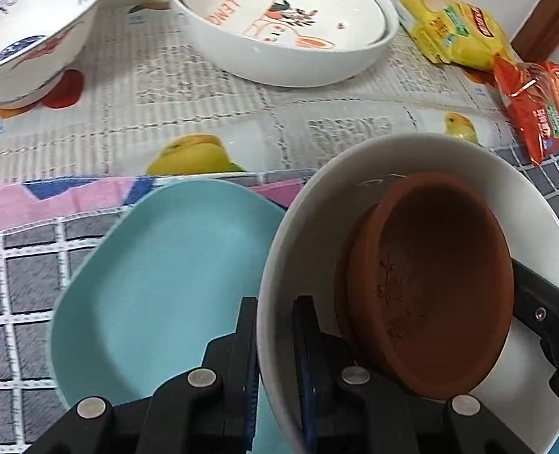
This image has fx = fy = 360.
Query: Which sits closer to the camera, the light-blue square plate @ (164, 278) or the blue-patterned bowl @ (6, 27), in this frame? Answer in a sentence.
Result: It looks like the light-blue square plate is nearer.
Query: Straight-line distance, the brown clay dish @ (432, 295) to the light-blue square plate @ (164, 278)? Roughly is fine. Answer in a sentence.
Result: The distance is about 126 mm.
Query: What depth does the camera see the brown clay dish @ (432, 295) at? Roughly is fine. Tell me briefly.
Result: Estimated at 123 mm.
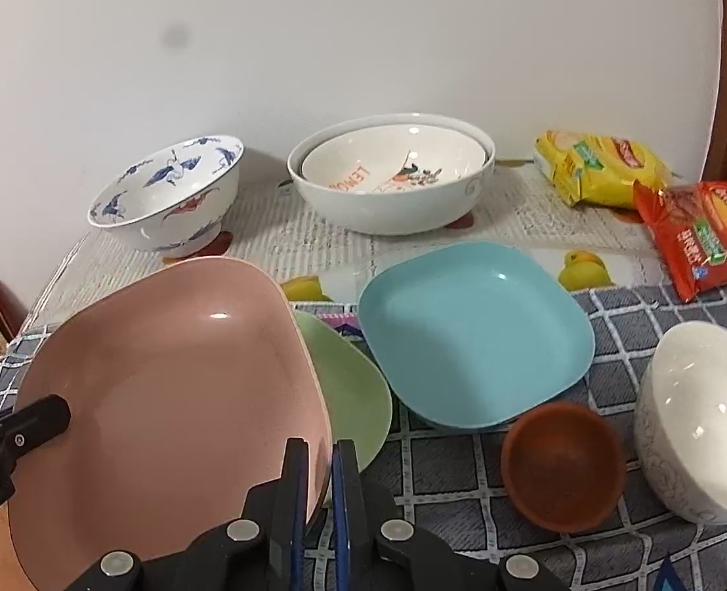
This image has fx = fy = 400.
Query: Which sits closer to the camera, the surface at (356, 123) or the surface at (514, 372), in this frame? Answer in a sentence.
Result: It looks like the surface at (514, 372) is nearer.
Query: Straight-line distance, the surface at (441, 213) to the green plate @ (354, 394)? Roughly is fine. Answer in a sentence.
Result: The distance is about 175 mm.
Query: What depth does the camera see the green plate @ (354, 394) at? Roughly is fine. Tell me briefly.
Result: Estimated at 216 mm.
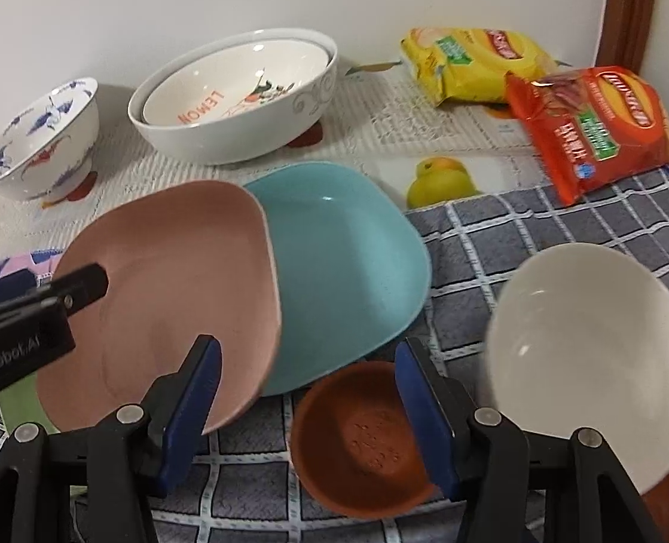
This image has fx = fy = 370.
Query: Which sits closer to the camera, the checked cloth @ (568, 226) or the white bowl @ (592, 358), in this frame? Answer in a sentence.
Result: It looks like the white bowl is nearer.
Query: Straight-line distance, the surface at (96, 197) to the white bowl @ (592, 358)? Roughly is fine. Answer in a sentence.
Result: The distance is about 419 mm.
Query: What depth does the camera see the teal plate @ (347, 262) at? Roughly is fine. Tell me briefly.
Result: Estimated at 229 mm.
